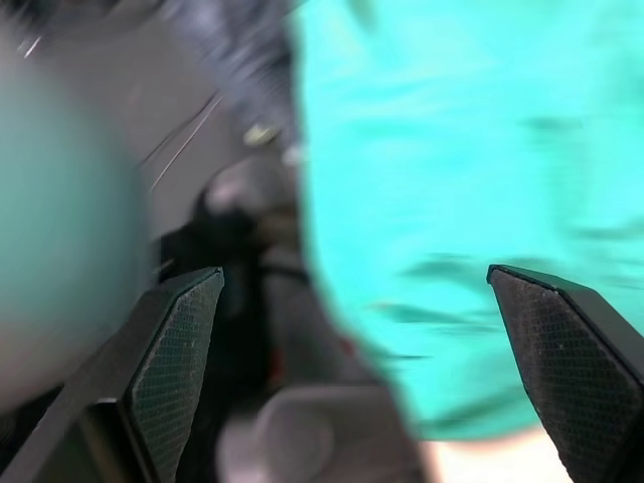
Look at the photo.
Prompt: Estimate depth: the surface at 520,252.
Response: 140 mm.

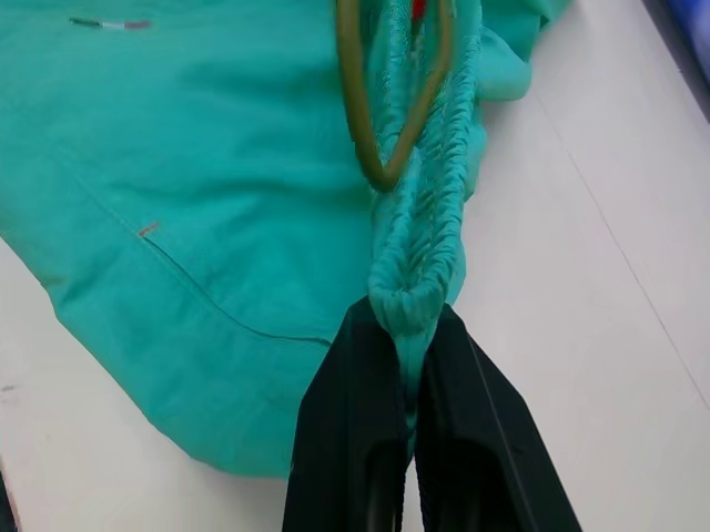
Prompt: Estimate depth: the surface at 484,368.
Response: 68 mm.

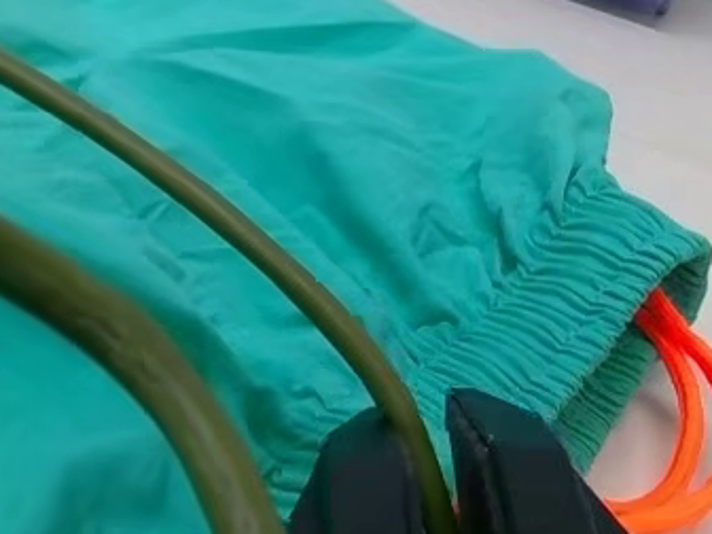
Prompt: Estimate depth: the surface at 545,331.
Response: 148 mm.

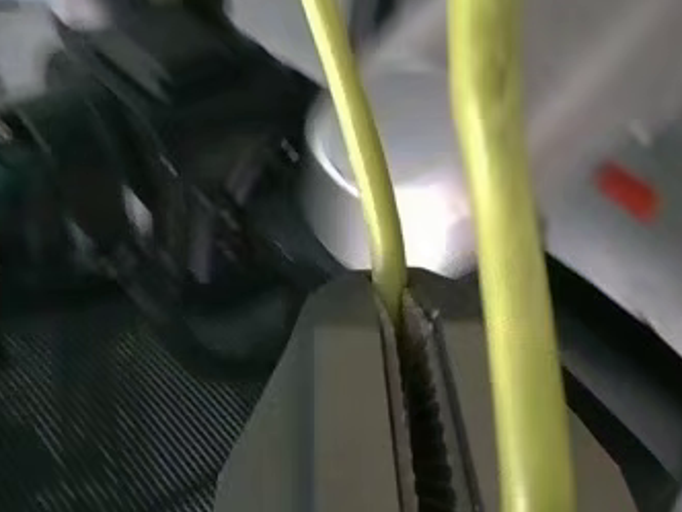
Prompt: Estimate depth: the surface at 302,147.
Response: 319 mm.

